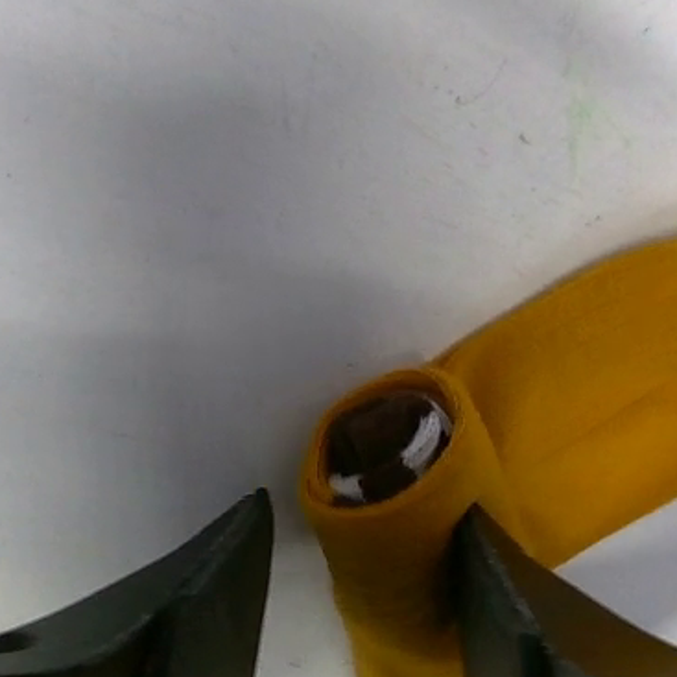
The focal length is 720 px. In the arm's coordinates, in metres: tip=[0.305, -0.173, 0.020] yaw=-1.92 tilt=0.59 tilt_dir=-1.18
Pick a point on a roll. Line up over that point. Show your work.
Roll: at (390, 517)
Going straight down, the gripper lands at: (361, 514)
Offset right in the picture ~ 0.000 m
Offset up in the picture ~ 0.009 m
Picture right, in the arm's axes = (cos(yaw), sin(yaw)) = (cos(-1.92), sin(-1.92)) = (-0.342, -0.940)
Picture up, in the arm's axes = (-sin(yaw), cos(yaw)) = (0.940, -0.342)
Move = offset right * picture right + offset up * picture up = 0.000 * (-0.342, -0.940) + 0.009 * (0.940, -0.342) = (0.008, -0.003) m
New position = tip + move = (0.305, -0.173) + (0.008, -0.003) = (0.313, -0.176) m
Distance to move = sqrt(0.008**2 + (-0.003)**2) = 0.009 m
Lined up before the move (within 0.02 m)? 0.009 < 0.02, so yes
